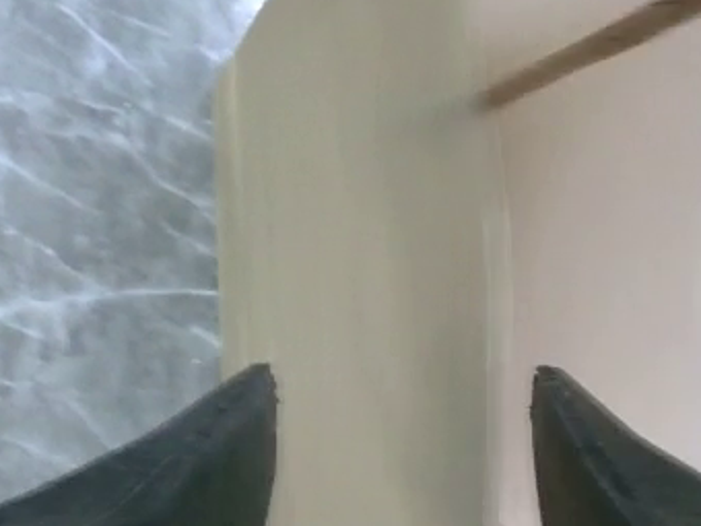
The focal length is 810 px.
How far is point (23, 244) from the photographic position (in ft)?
1.200

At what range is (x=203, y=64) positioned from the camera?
0.391 m

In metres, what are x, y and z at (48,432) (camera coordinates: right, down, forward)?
(-0.132, 0.074, 0.367)

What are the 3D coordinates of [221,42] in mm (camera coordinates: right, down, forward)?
(-60, -104, 393)

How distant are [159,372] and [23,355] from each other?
57 mm

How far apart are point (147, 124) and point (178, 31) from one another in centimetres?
4.6

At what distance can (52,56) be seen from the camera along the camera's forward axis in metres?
0.371

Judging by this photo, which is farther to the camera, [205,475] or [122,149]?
[122,149]

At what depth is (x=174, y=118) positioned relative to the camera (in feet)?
1.267

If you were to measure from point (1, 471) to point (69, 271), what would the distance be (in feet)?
0.297

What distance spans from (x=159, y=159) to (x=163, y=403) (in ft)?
0.367

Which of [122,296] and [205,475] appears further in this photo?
[122,296]

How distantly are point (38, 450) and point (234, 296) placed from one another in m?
0.109

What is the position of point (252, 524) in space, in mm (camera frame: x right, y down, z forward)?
(-16, 43, 133)

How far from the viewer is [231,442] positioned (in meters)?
0.120

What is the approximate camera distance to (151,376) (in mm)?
381

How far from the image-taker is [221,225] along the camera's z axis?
38.2 cm

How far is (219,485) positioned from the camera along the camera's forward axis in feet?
0.369

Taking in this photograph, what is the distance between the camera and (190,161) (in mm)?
388

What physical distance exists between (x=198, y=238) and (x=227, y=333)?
47 mm
